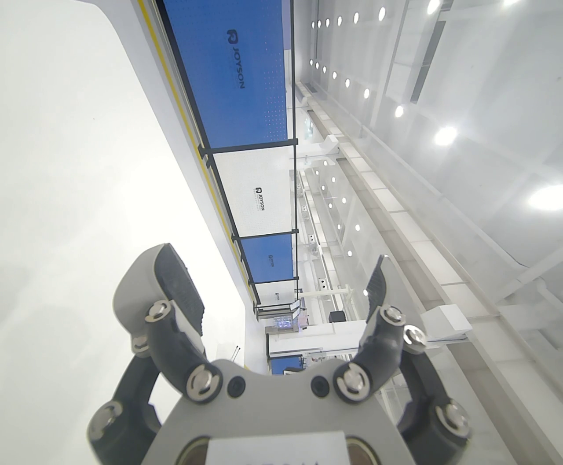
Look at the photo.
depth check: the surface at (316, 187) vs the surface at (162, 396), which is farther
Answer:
surface at (316, 187)
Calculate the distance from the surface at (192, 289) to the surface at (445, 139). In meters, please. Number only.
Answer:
4.0
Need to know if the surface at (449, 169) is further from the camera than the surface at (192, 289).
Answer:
yes
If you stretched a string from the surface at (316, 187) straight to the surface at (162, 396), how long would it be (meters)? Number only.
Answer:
6.4
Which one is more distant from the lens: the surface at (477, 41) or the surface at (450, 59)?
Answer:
surface at (450, 59)
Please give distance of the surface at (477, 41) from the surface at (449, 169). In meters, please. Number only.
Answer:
1.5
